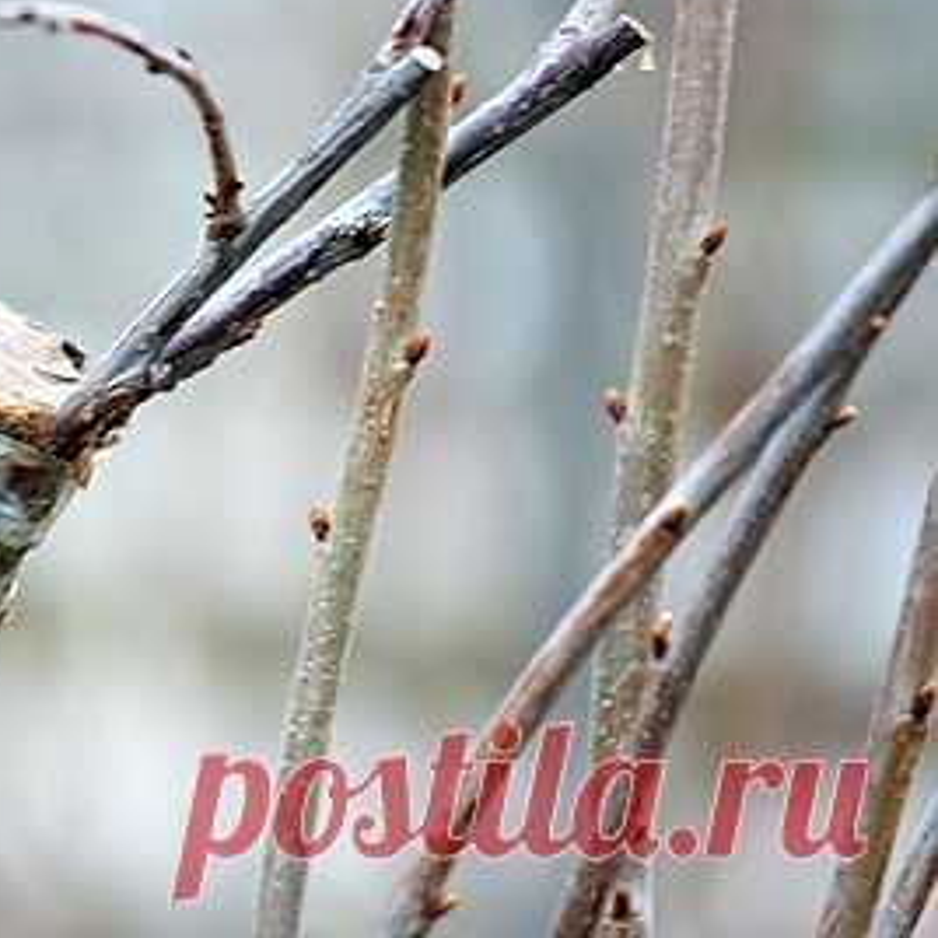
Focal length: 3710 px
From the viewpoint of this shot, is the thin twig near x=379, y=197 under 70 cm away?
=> Yes
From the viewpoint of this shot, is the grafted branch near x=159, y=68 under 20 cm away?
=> No
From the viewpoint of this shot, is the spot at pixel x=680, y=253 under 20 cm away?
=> No
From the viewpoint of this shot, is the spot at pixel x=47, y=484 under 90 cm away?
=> Yes
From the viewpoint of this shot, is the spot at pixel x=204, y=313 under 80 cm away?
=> Yes
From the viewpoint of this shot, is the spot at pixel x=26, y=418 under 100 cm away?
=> Yes
